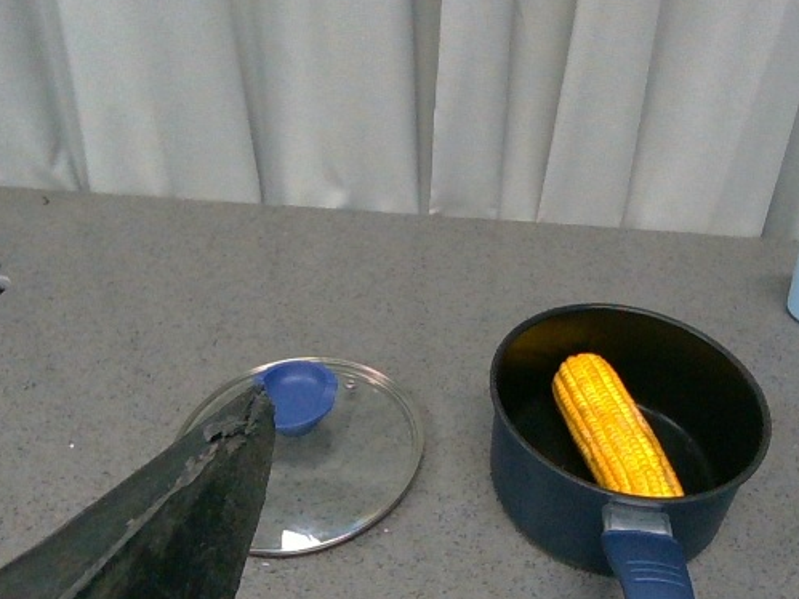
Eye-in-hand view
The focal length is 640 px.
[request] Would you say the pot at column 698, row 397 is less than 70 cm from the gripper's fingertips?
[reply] yes
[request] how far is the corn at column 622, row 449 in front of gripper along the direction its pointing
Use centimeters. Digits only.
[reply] 20.2
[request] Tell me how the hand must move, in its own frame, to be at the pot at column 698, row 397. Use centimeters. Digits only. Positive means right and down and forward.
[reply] [14.5, 21.9, 26.9]
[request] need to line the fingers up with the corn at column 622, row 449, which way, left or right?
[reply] right
